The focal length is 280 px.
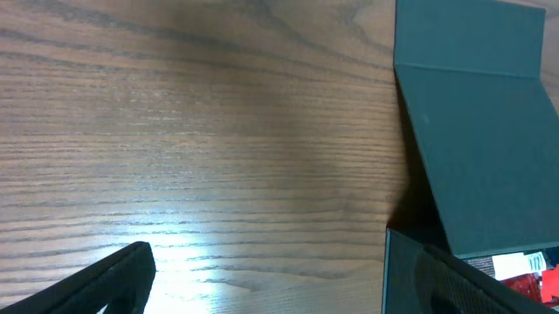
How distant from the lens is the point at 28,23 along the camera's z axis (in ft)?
0.641

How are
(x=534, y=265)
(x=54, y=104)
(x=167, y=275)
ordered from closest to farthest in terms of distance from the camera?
(x=54, y=104) < (x=167, y=275) < (x=534, y=265)

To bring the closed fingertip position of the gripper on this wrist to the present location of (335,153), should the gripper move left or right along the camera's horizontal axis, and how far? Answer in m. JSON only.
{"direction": "right", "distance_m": 0.052}

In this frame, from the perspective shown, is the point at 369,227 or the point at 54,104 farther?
the point at 369,227

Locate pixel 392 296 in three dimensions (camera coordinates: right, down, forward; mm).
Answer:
(112, 141, 285)

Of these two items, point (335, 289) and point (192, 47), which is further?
point (335, 289)

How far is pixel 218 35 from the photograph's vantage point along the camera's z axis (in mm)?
230

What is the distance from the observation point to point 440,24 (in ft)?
0.939

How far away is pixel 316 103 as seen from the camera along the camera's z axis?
259 millimetres

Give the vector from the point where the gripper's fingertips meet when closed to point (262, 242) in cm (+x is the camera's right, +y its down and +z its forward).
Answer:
(-1.7, 4.4, 16.1)

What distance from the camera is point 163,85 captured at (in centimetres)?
22.2

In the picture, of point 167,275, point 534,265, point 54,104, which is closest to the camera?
point 54,104

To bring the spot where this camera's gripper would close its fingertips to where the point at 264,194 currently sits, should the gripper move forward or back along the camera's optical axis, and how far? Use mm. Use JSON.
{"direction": "forward", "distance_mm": 157}

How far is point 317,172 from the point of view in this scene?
26.5 centimetres

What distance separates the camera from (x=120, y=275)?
7.7 cm

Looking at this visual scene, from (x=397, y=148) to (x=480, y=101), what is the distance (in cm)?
9.6

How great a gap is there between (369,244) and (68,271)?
26.2 cm

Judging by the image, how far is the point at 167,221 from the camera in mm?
232

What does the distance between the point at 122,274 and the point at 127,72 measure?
183mm

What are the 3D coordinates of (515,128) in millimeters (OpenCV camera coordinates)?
(234, -29, 281)

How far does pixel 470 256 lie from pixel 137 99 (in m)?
0.281

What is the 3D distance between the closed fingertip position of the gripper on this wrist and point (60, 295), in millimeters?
58

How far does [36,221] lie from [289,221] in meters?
0.196

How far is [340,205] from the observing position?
0.274 meters

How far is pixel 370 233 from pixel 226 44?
224 millimetres

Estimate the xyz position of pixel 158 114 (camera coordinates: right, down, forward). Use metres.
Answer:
(-0.097, -0.034, 0.223)

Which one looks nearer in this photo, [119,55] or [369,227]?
[119,55]
